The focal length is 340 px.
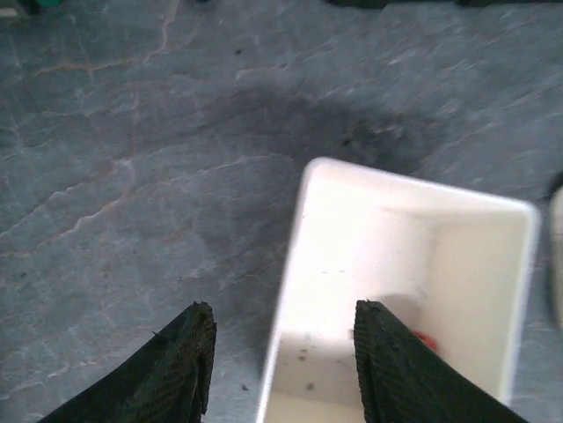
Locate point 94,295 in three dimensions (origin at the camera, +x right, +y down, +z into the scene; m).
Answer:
(-0.120, 0.050, 0.212)

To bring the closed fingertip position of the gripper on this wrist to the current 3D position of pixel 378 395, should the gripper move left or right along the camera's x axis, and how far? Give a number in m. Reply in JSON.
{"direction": "right", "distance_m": 0.021}

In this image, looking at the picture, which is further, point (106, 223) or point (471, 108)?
point (471, 108)

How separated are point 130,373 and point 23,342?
0.665 ft

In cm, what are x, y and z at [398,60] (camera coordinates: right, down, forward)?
(7.6, -10.6, 23.2)

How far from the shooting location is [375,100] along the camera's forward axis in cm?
23.0

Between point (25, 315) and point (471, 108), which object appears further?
point (471, 108)

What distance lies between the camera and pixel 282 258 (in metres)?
0.22

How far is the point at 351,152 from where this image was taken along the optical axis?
0.747 feet

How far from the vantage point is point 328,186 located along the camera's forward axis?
218 mm

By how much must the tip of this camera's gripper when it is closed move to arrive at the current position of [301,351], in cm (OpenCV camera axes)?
(0.8, 5.3, 12.2)

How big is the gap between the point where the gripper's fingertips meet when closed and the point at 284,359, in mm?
133

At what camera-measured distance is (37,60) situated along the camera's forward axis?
215 mm

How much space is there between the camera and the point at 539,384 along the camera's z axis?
9.01 inches

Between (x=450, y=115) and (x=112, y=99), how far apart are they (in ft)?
0.74

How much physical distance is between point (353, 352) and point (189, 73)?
20.9 cm

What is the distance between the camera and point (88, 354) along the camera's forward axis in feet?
0.69

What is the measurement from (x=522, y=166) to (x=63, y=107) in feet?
1.01

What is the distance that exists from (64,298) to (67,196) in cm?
6.3

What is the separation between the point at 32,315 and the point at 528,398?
326 millimetres

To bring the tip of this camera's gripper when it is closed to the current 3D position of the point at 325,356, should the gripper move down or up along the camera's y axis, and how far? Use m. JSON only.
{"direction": "down", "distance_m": 0.057}

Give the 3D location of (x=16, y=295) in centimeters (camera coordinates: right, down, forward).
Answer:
(-16.7, 4.9, 20.8)

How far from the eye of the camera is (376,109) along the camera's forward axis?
0.755 ft

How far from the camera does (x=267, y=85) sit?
22.5 cm
